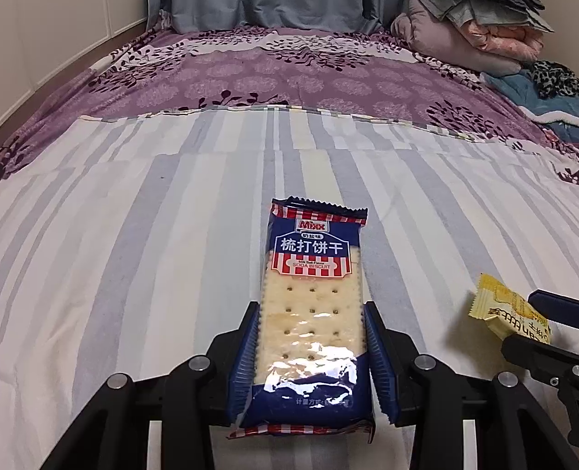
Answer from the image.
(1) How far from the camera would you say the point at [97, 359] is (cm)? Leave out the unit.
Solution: 13.3
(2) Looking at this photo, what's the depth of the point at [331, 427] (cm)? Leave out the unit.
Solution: 8.5
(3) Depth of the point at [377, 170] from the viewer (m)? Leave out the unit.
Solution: 0.280
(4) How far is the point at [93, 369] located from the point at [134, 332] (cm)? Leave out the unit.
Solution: 3.9
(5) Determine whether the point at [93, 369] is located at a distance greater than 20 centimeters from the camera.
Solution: No
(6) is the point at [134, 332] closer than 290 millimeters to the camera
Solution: Yes
